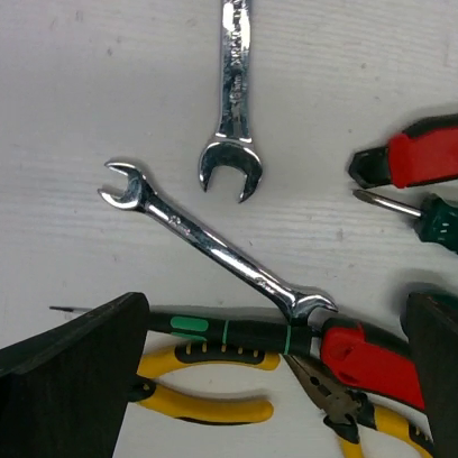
To get my fingers lined up with the upright wrench seen at (231, 89), which way and how far do I move sideways? Roughly is fine. -> left: 1 in
Tell me how much farther the gripper must advance to line up with the upright wrench seen at (231, 89). Roughly is fine. -> 4 in
Estimate how much forward motion is left before the fingertips draw level with the slanted wrench seen at (210, 240). Roughly is fine. -> 3 in
Side of the yellow-handled pliers seen at (210, 362) with respect to the end effector: left or right? -> left
